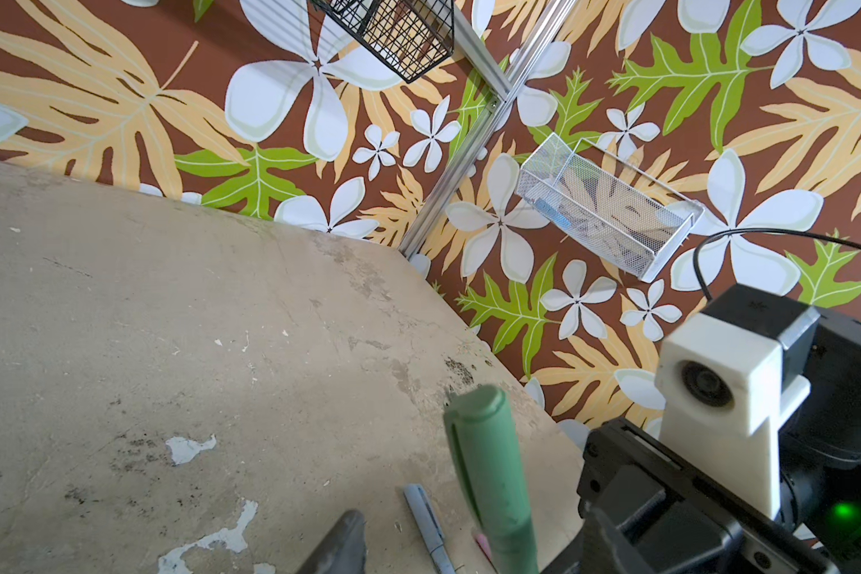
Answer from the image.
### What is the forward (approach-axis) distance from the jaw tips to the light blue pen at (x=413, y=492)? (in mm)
About 182 mm

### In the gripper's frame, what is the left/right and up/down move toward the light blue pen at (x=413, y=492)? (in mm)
Left by 51 mm, down by 200 mm

